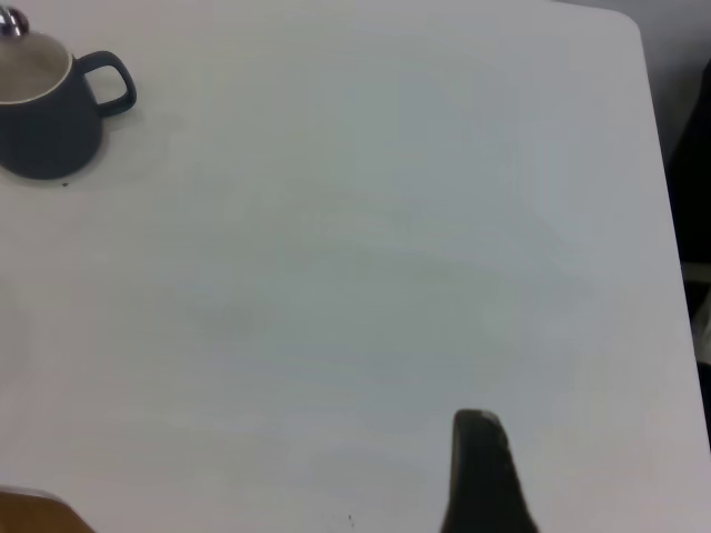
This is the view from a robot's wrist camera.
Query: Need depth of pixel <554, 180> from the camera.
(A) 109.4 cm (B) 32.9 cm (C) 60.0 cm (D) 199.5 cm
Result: C
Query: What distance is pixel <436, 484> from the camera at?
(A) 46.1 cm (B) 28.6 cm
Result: A
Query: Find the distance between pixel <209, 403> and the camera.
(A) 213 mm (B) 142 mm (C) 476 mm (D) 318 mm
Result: C
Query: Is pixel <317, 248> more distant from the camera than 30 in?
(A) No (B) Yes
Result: A
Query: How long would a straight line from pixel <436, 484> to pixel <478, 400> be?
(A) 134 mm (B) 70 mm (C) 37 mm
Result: B
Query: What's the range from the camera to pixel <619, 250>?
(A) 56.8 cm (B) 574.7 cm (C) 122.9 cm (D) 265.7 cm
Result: A
